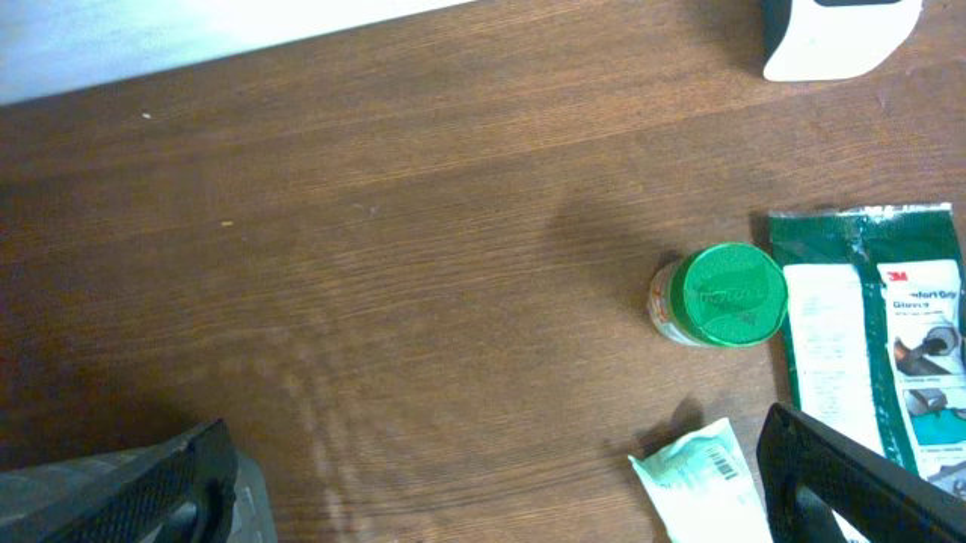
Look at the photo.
From the pale green printed packet near (x=696, y=475), the jaws are off to the left as seen in the photo.
For the barcode near (x=726, y=469) to line up with the gripper, a person would need to move it in this view to the left.
